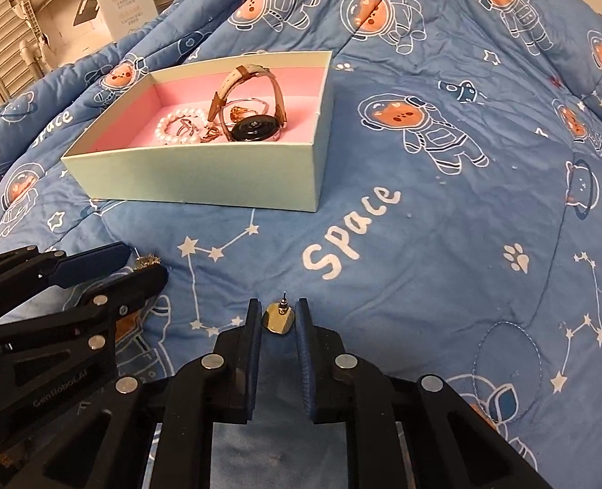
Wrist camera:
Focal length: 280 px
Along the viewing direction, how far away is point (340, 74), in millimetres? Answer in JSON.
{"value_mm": 267}
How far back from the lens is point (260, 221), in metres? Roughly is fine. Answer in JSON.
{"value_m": 0.16}
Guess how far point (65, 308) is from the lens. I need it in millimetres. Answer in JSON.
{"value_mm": 132}
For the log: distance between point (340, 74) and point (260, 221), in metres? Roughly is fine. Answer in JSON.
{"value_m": 0.21}
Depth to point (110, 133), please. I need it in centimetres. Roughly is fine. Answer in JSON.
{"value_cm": 20}
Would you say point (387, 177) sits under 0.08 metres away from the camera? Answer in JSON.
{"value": false}
